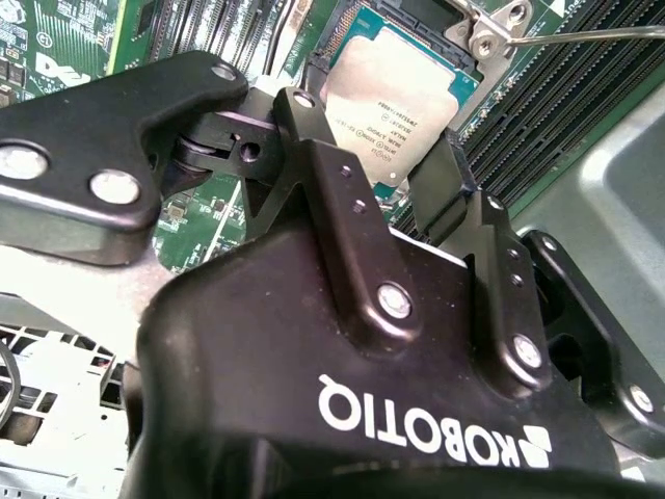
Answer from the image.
Point to the cpu, then give the depth in cm.
<400, 99>, 13.0 centimeters

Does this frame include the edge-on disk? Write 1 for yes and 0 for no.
0

Please report the distance between the lens and the spot at <475, 383>. Answer in cm. Number only.
6.7

